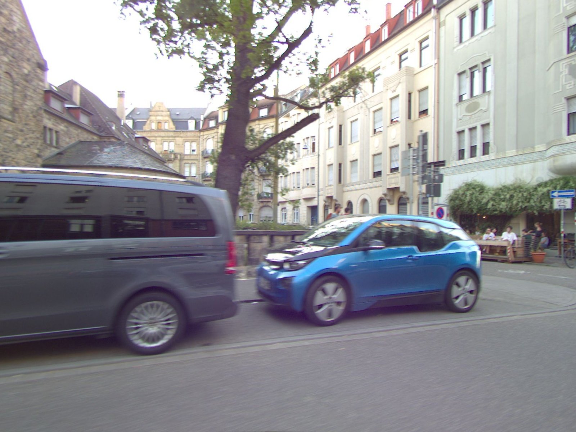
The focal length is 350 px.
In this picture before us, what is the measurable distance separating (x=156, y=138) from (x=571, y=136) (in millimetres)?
55663

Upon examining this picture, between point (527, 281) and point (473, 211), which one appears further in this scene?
point (473, 211)

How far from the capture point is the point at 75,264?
3.41 meters

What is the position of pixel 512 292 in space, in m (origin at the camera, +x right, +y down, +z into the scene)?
(4.62, 1.51, 7.49)

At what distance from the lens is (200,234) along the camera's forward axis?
3983mm

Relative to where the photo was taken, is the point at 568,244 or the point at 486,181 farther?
the point at 486,181

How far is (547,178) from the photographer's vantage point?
17588 mm

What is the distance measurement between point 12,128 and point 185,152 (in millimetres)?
39757

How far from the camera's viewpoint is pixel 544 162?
1814 cm

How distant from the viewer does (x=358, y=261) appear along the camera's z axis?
5.23m

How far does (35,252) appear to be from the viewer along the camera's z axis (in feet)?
10.8

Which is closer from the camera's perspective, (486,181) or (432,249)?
(432,249)

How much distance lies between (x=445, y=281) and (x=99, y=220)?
17.0ft

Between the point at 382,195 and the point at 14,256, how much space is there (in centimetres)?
2755

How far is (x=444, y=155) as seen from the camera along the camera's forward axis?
2401 cm

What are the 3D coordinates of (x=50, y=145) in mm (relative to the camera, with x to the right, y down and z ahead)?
(-18069, -5154, 26300)

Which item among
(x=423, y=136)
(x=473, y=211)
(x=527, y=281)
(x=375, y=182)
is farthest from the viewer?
(x=375, y=182)

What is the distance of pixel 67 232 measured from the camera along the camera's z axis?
11.2 ft

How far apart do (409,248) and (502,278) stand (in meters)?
5.22

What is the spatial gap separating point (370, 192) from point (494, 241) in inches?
593

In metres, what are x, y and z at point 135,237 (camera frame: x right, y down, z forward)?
(-1.62, 0.21, 3.68)

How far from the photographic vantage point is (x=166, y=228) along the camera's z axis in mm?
3759

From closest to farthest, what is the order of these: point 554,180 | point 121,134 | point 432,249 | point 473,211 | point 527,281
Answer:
point 432,249, point 527,281, point 554,180, point 473,211, point 121,134
